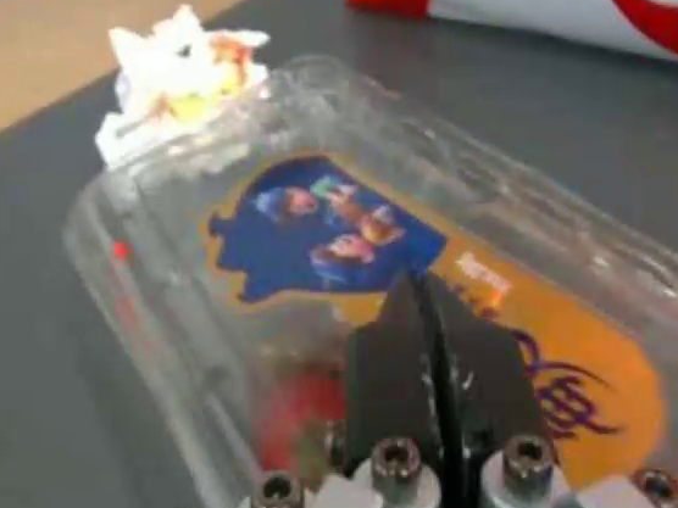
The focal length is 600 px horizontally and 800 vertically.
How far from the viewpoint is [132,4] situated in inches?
18.36

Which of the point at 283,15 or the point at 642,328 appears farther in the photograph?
the point at 283,15

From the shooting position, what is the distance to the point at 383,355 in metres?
0.118

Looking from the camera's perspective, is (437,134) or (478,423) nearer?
(478,423)

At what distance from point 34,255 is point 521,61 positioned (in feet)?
0.756

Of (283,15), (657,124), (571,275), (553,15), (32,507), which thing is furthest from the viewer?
(283,15)

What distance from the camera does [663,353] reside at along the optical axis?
16.8 cm

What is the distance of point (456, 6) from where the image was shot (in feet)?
1.062

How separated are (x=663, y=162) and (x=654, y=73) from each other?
61 millimetres

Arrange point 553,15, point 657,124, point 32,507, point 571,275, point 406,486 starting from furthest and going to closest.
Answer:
point 553,15 → point 657,124 → point 571,275 → point 32,507 → point 406,486

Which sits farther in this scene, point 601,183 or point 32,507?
point 601,183

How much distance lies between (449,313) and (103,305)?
5.44 inches

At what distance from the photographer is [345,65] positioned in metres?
0.323

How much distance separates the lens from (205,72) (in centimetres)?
27.5

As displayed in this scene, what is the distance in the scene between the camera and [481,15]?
1.042ft

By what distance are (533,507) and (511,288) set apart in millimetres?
114

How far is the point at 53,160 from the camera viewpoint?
29.7cm

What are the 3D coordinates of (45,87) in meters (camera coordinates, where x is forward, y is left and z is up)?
(0.379, 0.180, 0.076)

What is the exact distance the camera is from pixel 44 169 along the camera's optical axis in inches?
11.50

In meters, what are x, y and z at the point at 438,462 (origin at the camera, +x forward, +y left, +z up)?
(0.097, -0.017, -0.026)

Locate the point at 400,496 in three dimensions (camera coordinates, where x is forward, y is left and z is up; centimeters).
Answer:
(8.9, -1.0, -2.8)

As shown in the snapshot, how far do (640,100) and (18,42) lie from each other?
0.412 m

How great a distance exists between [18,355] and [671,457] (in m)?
0.201
